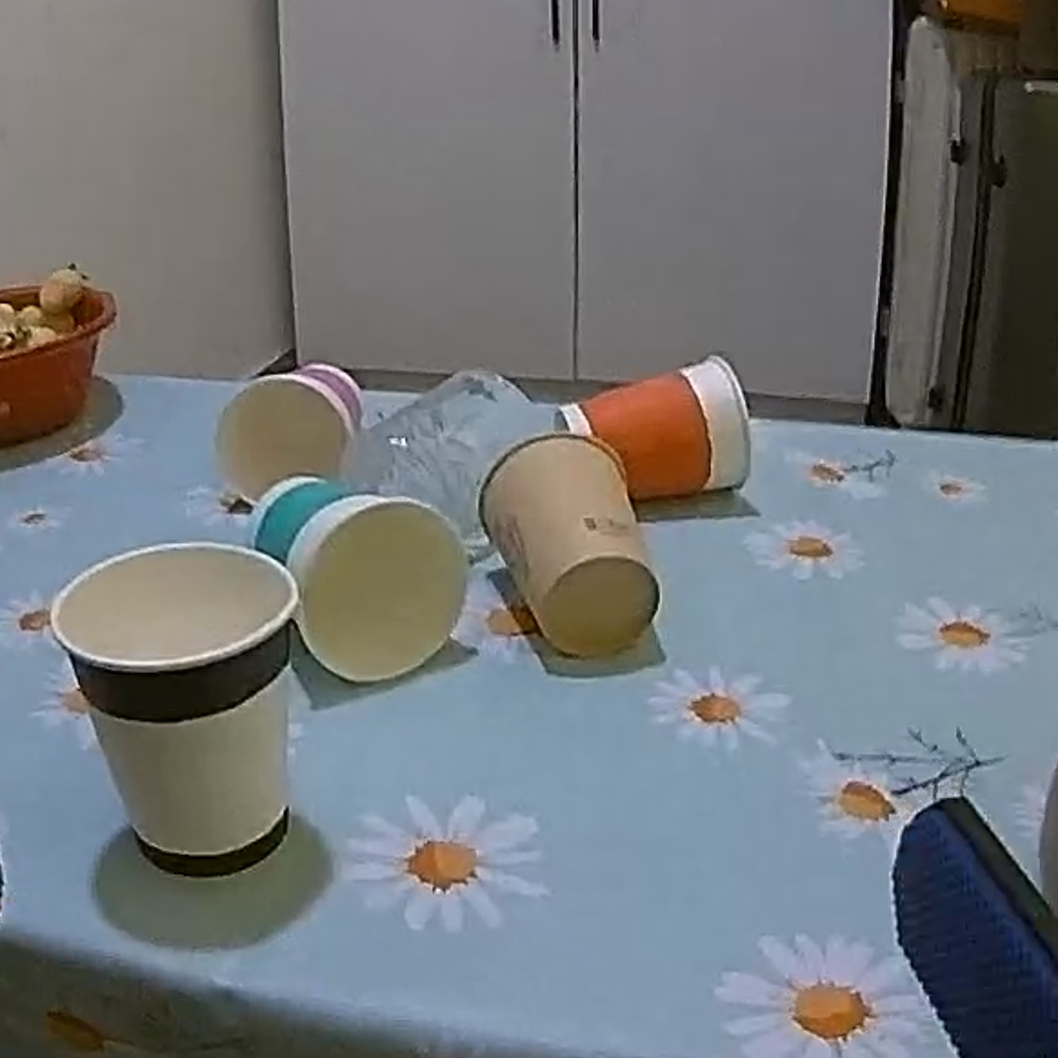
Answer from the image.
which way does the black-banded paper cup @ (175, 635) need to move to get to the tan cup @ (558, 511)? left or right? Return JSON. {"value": "right"}
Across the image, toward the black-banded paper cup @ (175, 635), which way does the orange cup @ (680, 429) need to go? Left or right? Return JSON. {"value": "left"}
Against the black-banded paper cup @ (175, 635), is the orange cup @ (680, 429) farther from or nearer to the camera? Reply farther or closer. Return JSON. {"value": "farther"}
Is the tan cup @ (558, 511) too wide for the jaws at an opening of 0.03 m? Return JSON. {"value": true}
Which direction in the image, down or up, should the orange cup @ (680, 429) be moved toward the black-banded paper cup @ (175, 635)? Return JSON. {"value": "down"}
